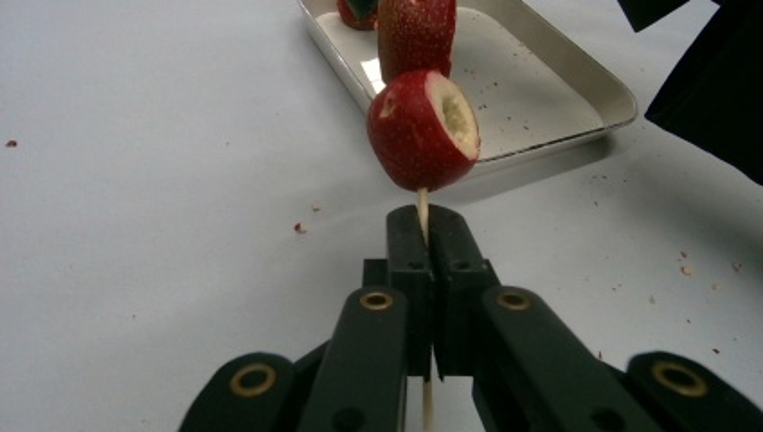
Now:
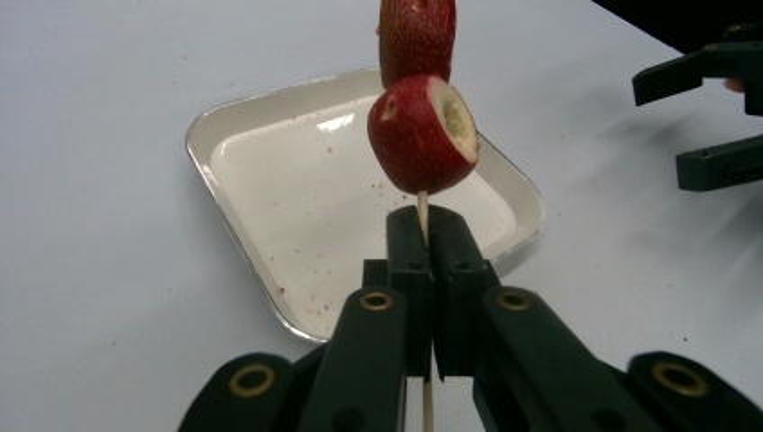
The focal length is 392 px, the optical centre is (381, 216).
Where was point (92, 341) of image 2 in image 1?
[208, 139]
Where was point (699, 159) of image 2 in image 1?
moved
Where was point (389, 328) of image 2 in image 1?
on the gripper
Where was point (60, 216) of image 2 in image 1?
[175, 45]
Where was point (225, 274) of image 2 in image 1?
[329, 113]
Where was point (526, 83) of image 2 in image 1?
[604, 25]
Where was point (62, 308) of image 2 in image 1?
[179, 110]
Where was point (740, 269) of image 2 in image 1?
out of view
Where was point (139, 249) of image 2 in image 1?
[248, 80]
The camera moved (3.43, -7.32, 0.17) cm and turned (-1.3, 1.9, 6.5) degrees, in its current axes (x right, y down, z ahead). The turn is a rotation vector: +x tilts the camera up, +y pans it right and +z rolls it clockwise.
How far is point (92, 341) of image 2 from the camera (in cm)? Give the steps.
Same point in image 1: (208, 139)
Lens distortion: small
Without the rotation = (208, 139) rotated by (1.3, -1.9, -6.5) degrees = (183, 150)
Disparity in y = 150 - 341 = -191 px
Pixels from centre = 150 - 216 = -66 px
Depth = (focal length * move down - pixels from centre * move ahead) / disparity = (392 * (-7.32) - (-66) * 0.17) / (-191) = (-2869.44 - (-11.22)) / (-191) = -2858.22 / (-191) = 15.0 cm
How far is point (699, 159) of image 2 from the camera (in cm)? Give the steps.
Same point in image 1: it moved, so can't triangulate
Depth by eye ~ 19.4 cm
